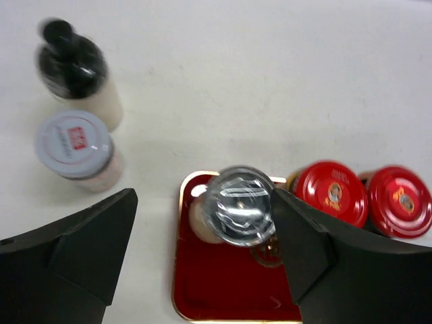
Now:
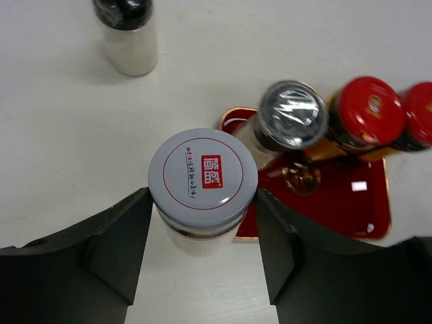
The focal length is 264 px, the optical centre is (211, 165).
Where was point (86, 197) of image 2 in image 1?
hidden
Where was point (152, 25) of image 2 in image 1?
[107, 92]
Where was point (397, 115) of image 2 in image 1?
[360, 204]
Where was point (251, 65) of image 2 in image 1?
[222, 123]
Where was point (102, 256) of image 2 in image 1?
on the gripper
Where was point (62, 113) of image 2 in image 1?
[14, 173]
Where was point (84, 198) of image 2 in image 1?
hidden
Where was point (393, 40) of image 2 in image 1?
[372, 98]
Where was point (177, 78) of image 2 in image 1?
[142, 137]
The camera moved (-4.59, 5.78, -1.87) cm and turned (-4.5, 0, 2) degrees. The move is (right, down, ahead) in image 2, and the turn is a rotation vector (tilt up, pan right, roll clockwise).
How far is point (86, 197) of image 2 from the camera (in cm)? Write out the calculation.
In image 1: hidden, so can't triangulate
Depth by eye ≈ 30.7 cm
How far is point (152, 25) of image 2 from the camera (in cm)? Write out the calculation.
In image 1: (107, 92)
Lens distortion: small
Without the rotation = (107, 92) rotated by (4.5, 0, -2) degrees = (102, 73)
Parallax in x = 102 - 152 = -50 px
Pixels from centre = 102 - 211 = -109 px
Depth = (focal length * move right - pixels from centre * move ahead) / parallax = (264 * (-4.59) - (-109) * (-1.87)) / (-50) = (-1211.76 - 203.83) / (-50) = -1415.59 / (-50) = 28.3 cm
